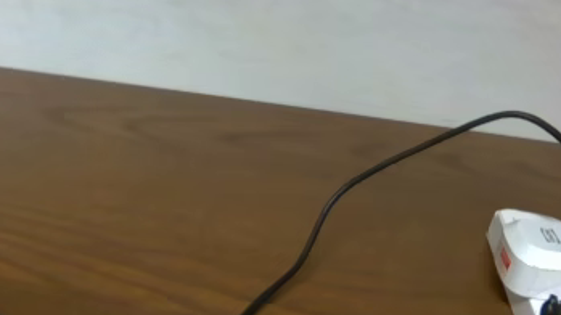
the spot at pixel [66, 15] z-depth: 61.6 centimetres.
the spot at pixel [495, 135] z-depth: 60.3 centimetres.
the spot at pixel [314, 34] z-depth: 58.8 centimetres.
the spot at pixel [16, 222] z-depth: 39.0 centimetres.
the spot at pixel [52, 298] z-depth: 32.5 centimetres.
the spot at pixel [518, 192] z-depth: 49.2 centimetres.
